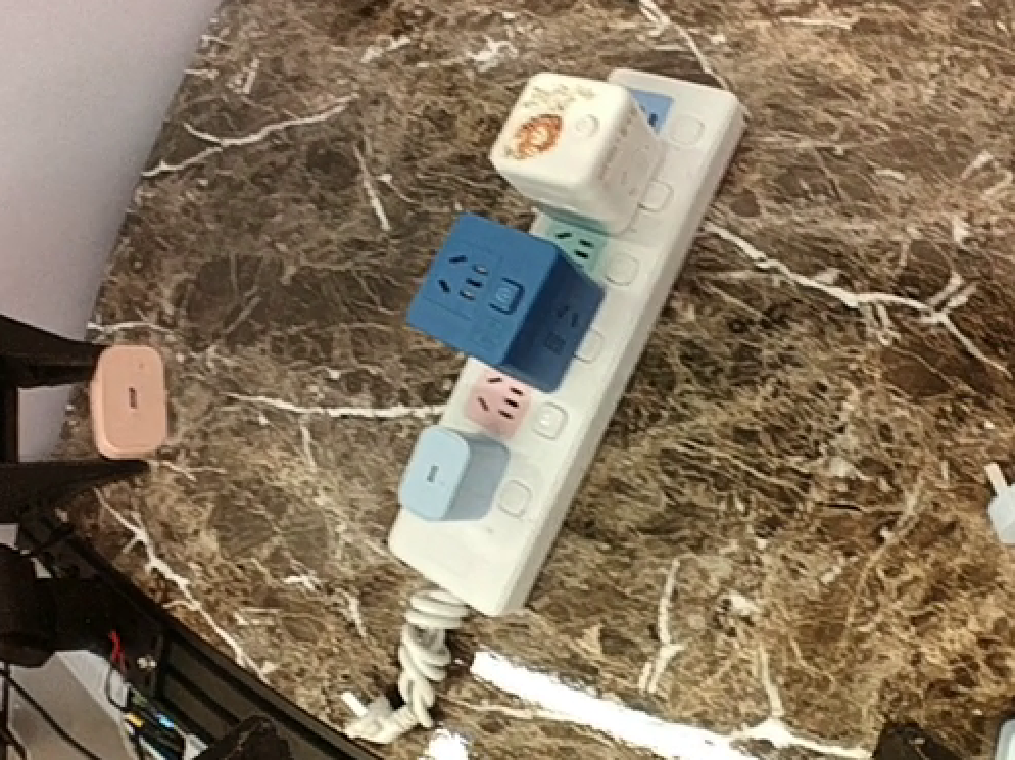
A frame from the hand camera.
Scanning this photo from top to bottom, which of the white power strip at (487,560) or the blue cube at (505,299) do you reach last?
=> the white power strip
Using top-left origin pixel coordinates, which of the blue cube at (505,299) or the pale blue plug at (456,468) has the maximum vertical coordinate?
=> the pale blue plug
